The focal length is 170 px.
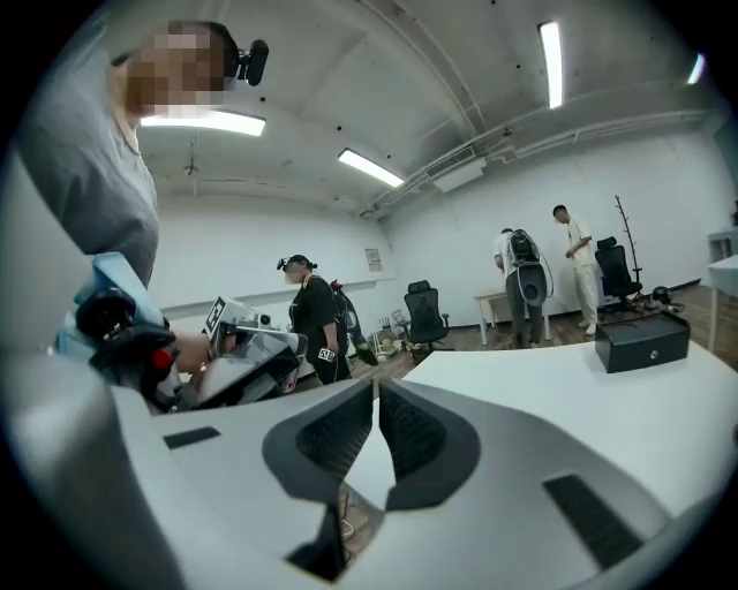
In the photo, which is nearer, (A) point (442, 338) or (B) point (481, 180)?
(A) point (442, 338)

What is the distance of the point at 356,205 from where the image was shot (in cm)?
326.9

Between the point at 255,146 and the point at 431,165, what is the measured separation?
2443 millimetres

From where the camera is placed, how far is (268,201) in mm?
2368

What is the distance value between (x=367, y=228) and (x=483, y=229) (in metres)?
2.31

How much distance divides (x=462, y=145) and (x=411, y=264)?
2392 millimetres

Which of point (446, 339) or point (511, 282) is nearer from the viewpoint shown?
point (511, 282)

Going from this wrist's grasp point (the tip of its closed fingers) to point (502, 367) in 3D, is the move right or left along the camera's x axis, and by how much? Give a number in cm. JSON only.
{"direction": "right", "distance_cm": 37.5}

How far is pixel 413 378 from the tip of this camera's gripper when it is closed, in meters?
0.48

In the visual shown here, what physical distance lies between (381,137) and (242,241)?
2.46 m

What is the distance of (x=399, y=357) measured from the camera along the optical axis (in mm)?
2638

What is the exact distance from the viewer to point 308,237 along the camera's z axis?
108.04 inches

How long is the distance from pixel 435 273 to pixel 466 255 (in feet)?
2.31

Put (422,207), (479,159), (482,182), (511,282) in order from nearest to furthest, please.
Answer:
(511,282)
(479,159)
(482,182)
(422,207)

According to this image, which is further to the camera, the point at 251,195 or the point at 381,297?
the point at 381,297

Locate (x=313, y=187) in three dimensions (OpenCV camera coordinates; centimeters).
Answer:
(-101.9, -177.3, 258.2)

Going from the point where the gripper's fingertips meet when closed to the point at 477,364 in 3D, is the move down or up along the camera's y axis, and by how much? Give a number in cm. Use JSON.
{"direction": "down", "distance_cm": 17.2}

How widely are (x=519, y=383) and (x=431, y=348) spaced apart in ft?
7.20

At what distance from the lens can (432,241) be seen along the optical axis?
3.32 m

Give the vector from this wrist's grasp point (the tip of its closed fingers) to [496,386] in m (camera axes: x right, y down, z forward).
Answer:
(0.306, 0.177, 0.238)

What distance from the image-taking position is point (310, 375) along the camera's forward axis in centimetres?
253.3

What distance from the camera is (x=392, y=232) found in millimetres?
3897

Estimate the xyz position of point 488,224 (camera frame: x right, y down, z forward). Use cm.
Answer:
(199.3, -119.7, 261.0)

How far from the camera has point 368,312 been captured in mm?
3334

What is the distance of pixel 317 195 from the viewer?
2.69 m

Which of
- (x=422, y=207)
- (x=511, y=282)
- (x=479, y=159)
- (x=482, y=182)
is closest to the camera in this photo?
(x=511, y=282)

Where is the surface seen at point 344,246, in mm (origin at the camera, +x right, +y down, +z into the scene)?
(-557, -880, 3193)
